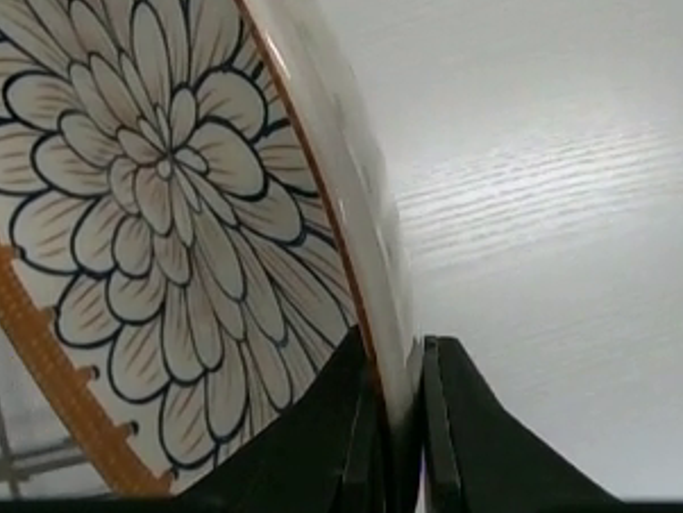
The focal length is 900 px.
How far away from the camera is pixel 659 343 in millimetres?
467

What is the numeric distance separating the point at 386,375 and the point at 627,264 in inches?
14.99

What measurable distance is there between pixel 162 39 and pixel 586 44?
332 mm

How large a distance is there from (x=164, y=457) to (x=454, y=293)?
0.264 meters

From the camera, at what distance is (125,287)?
0.233 meters

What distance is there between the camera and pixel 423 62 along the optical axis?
467 mm

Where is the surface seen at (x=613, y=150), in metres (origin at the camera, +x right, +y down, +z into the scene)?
(0.146, -0.056, 0.466)

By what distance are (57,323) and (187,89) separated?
92 mm

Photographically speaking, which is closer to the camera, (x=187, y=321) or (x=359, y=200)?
(x=359, y=200)

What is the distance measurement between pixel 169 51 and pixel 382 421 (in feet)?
0.341

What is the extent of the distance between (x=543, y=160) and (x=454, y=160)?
0.047 meters

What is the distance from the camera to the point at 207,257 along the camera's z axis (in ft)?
0.682

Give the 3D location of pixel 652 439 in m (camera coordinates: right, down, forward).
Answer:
(0.166, 0.097, 0.468)

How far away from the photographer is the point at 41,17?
8.31 inches

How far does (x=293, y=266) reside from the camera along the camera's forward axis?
7.18 inches

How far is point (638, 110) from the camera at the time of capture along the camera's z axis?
0.465 meters

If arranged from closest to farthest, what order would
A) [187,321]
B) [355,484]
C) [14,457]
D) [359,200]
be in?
[355,484] → [359,200] → [187,321] → [14,457]

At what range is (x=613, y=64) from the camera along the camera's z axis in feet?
1.525

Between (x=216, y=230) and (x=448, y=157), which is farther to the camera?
(x=448, y=157)

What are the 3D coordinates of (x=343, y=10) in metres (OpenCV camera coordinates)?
(0.002, -0.130, 0.467)

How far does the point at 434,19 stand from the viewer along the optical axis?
1.530 ft

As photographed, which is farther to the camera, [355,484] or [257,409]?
[257,409]

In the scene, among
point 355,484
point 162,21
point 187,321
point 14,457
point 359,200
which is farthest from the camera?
point 14,457
